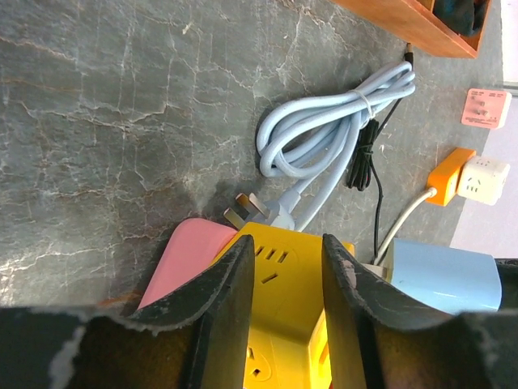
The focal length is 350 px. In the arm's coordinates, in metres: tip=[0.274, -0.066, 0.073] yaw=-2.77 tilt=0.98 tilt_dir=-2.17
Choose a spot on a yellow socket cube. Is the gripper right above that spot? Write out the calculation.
Yellow socket cube: at (286, 284)
Going straight down, the gripper lands at: (189, 200)
Gap right in the image ≈ -0.013 m (measured parallel to the ground, though from here the point appears right of the landing spot)
Gap up in the image ≈ -0.010 m
Image right, in the arm's axes = (cos(yaw), sin(yaw)) = (cos(-2.77), sin(-2.77)) = (-0.932, -0.363)
Image up, in the arm's axes = (-sin(yaw), cos(yaw)) = (0.363, -0.932)
Move = gap right * image right + gap up * image up = -0.013 * (-0.932, -0.363) + (-0.010) * (0.363, -0.932) = (0.008, 0.014) m
New position = tip + move = (0.274, -0.066) + (0.008, 0.014) = (0.282, -0.052) m
Length of the move = sqrt(0.008^2 + 0.014^2) = 0.016 m
Lined up (within 0.02 m)? 0.016 < 0.02, so yes
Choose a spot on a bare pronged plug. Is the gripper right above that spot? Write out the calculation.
Bare pronged plug: at (262, 212)
Going straight down, the gripper lands at: (189, 200)
Gap right in the image ≈ 0.035 m
Gap up in the image ≈ -0.014 m
Image right, in the arm's axes = (cos(yaw), sin(yaw)) = (cos(-2.77), sin(-2.77)) = (-0.932, -0.363)
Image up, in the arm's axes = (-sin(yaw), cos(yaw)) = (0.363, -0.932)
Move = gap right * image right + gap up * image up = 0.035 * (-0.932, -0.363) + (-0.014) * (0.363, -0.932) = (-0.038, 0.000) m
New position = tip + move = (0.274, -0.066) + (-0.038, 0.000) = (0.236, -0.066) m
Length of the move = sqrt((-0.038)^2 + 0.000^2) = 0.038 m
Lined up (within 0.02 m)? 0.038 >= 0.02, so no
